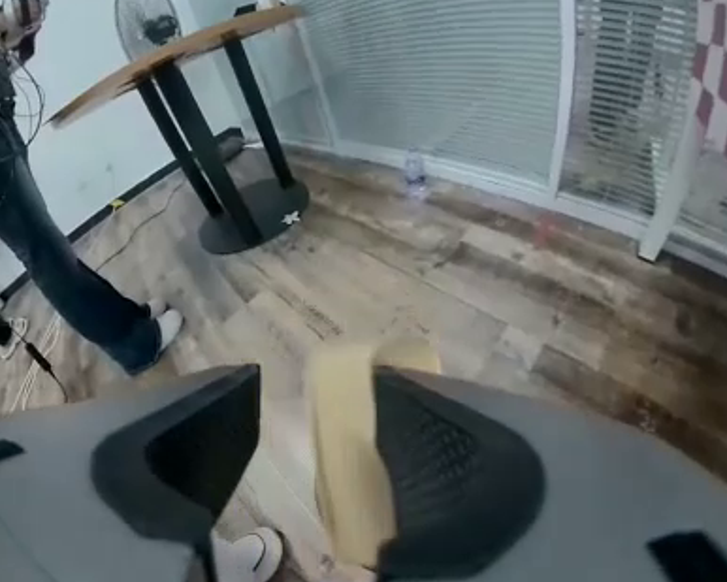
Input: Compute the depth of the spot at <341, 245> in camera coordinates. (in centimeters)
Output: Close to 95.0 centimeters.
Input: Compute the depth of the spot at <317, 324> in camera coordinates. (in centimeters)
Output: Close to 77.8 centimeters.
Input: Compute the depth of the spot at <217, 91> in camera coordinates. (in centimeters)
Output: Close to 172.7 centimeters.
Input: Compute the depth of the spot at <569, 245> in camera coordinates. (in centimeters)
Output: Close to 76.0 centimeters.
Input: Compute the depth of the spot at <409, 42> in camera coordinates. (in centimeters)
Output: Close to 71.6 centimeters.
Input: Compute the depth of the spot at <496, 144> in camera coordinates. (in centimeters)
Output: Close to 83.5 centimeters.
